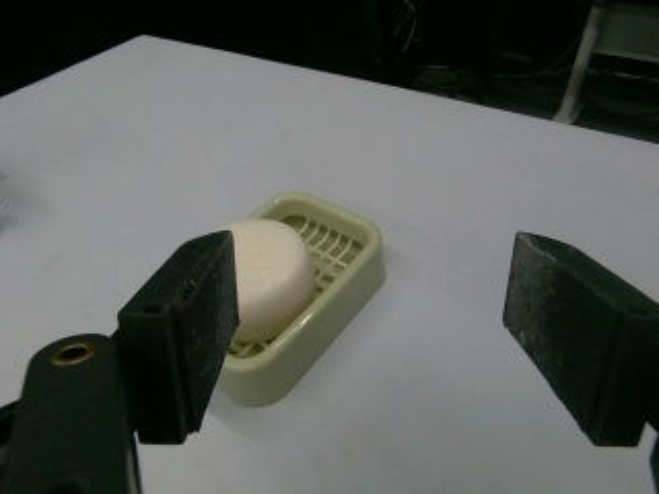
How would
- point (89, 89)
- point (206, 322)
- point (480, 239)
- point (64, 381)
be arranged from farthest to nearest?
1. point (89, 89)
2. point (480, 239)
3. point (206, 322)
4. point (64, 381)

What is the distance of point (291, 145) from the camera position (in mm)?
397

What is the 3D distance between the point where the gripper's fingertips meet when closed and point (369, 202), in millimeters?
223

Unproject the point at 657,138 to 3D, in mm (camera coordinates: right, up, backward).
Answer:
(1072, 353, -1435)

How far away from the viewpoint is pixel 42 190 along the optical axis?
38.9 cm

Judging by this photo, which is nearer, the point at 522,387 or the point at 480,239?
the point at 522,387

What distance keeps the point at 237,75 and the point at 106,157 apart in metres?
0.18

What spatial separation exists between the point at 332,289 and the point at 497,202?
0.507 ft

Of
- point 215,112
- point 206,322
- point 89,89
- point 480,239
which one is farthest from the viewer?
point 89,89

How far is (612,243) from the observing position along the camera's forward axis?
280mm

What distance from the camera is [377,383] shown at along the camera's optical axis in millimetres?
230

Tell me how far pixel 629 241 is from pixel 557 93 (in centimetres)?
160.7

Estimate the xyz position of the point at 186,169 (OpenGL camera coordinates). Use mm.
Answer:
(-123, 67, -388)

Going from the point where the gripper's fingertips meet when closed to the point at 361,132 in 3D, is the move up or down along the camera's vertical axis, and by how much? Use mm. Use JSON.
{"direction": "up", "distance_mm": 109}

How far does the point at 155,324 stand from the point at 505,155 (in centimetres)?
34.4

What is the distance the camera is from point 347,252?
27.5 centimetres

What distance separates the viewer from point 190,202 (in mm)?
355

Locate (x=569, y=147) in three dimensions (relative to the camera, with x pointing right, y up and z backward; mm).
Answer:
(193, 80, -355)

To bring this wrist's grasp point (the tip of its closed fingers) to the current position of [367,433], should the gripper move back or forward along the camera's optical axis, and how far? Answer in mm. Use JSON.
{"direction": "forward", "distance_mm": 101}

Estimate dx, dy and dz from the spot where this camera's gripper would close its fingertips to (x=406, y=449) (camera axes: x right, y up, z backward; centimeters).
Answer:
(2.5, -8.7, -9.3)

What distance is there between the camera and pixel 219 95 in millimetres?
480

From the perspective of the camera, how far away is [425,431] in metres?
0.21

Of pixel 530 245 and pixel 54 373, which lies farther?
pixel 530 245

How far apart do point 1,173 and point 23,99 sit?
161 mm

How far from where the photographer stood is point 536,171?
13.27 inches

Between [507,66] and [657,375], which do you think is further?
[507,66]

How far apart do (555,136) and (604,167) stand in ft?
0.17
